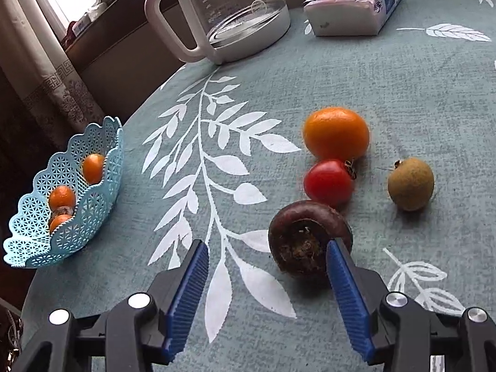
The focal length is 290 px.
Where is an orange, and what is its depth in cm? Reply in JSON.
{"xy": [334, 133], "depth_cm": 17.0}
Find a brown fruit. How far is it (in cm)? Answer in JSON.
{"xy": [411, 179], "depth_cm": 13.0}
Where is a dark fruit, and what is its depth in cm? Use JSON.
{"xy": [301, 231], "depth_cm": 13.8}
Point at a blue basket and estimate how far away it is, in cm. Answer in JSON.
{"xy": [31, 246], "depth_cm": 25.0}
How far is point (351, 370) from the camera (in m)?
0.102
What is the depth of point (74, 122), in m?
0.821
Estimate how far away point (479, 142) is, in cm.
14.3
